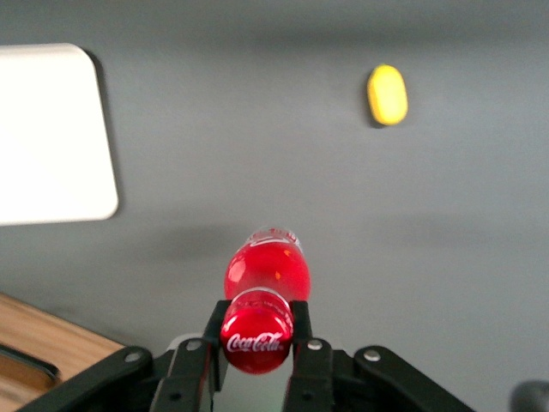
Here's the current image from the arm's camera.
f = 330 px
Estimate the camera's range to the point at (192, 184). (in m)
0.535 metres.
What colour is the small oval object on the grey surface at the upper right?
Yellow
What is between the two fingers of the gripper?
A Coca-Cola bottle is between the gripper's fingers.
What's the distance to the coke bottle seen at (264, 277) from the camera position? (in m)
0.162 metres.
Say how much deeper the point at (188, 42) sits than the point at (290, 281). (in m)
0.318 metres.
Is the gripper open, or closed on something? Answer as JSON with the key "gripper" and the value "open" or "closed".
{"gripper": "closed"}
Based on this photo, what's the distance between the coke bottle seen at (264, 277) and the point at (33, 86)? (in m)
0.532 metres.
